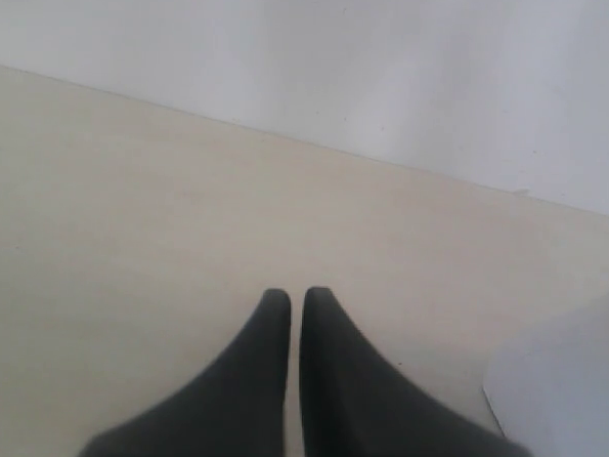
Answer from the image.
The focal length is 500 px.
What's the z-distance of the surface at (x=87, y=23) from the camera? Roughly 623 mm
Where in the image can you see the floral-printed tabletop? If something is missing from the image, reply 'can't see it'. can't see it
